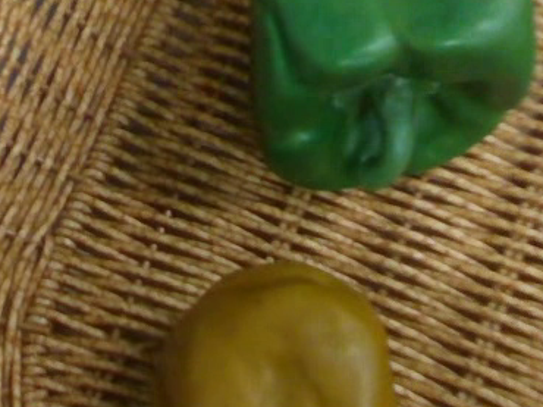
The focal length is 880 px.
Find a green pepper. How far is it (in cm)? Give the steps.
Location: (391, 59)
Edges: (254, 72), (531, 72)
Span in pixels = 531 - 254 = 277 px
Actual span ≈ 5.9 cm
Distance = focal length · actual span / span in pixels = 880 · 5.9 / 277 = 18.7 cm
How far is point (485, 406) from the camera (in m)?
0.229
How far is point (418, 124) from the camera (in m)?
0.210
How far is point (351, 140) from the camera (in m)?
0.210
